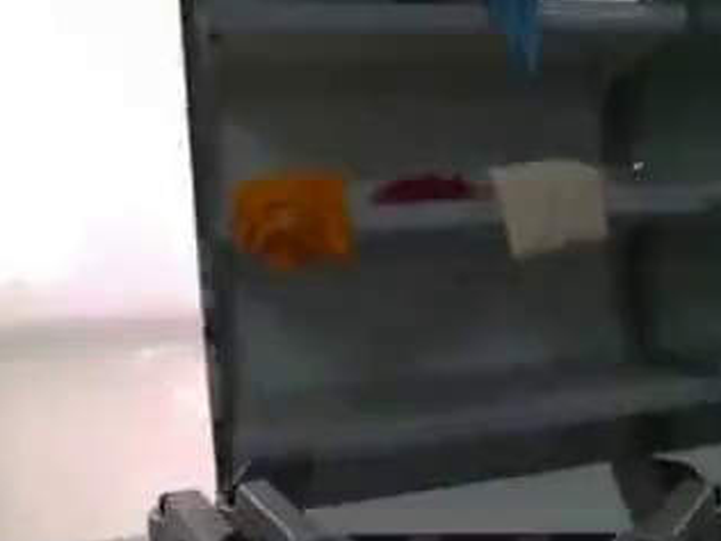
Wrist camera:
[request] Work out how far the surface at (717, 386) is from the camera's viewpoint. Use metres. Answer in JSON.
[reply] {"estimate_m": 1.33}
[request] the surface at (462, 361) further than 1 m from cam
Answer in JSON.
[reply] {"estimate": true}
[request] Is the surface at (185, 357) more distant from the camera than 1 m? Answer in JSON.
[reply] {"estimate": true}
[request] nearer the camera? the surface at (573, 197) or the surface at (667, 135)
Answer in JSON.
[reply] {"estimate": "surface at (573, 197)"}
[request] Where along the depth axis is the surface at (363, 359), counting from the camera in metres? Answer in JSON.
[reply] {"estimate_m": 1.60}
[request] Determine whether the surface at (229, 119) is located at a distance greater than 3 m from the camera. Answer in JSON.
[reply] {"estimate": false}
